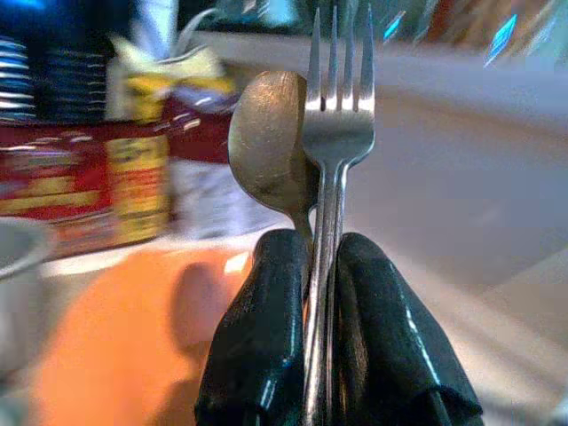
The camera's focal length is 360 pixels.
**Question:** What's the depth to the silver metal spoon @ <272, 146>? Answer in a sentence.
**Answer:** I'd say 0.135 m.

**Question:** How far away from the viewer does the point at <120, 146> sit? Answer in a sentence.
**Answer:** The point at <120, 146> sits about 0.355 m away.

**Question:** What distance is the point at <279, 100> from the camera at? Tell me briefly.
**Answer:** 0.139 m.

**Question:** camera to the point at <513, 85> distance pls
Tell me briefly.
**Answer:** Approximately 0.255 m.

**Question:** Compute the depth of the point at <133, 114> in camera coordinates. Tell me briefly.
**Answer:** Somewhere near 0.456 m.

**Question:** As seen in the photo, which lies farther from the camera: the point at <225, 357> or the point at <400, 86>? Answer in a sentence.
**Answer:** The point at <400, 86> is more distant.

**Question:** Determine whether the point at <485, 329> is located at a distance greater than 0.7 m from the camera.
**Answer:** no

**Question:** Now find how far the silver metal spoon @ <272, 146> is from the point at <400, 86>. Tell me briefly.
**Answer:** Around 0.230 m, point to point.

